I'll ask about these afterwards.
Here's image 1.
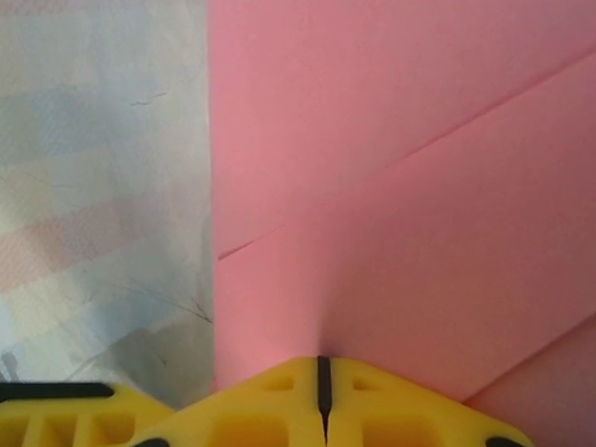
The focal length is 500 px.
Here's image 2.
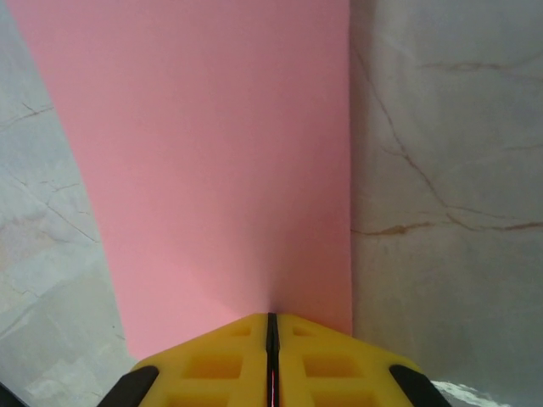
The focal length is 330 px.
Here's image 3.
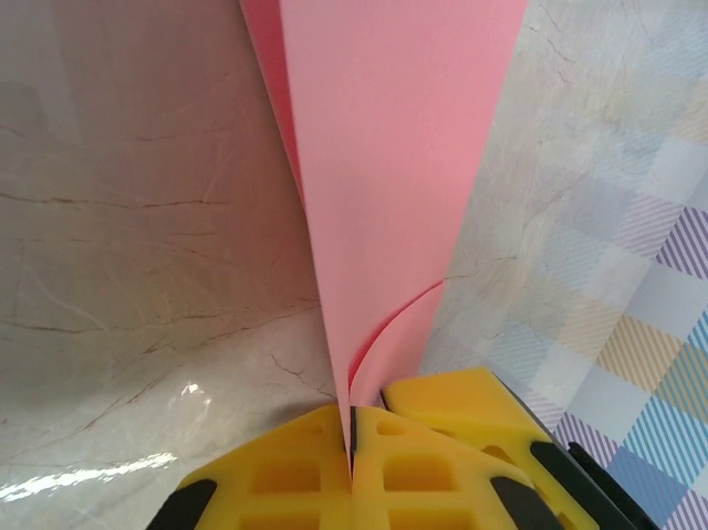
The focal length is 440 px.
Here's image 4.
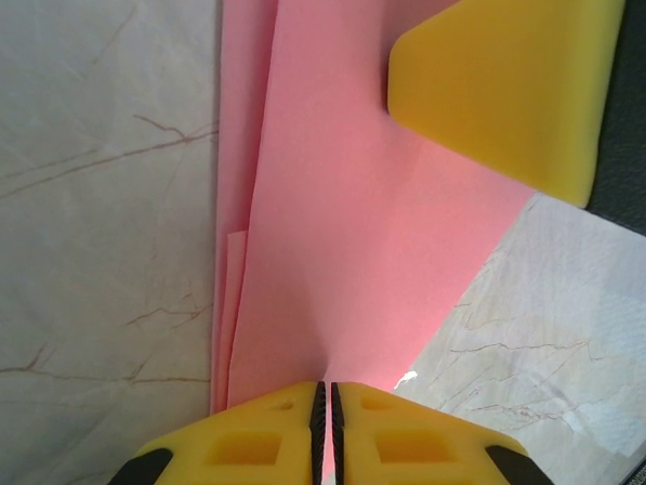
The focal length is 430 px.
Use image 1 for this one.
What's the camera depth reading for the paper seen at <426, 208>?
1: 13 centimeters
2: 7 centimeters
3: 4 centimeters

2

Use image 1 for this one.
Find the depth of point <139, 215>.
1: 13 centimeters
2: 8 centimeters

1

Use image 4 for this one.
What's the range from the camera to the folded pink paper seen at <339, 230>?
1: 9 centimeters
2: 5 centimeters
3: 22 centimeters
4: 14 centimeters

1

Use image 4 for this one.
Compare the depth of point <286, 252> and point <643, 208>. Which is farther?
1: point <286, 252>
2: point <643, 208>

1

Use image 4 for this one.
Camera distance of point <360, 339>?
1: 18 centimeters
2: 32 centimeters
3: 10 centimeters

3

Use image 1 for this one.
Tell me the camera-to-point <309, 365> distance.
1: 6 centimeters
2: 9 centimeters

2

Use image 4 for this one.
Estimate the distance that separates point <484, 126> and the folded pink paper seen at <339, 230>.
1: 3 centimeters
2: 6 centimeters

1

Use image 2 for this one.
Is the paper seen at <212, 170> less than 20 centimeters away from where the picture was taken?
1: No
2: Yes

2

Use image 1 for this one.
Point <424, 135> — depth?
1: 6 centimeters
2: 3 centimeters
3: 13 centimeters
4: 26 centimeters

1

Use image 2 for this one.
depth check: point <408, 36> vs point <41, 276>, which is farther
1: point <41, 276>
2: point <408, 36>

1

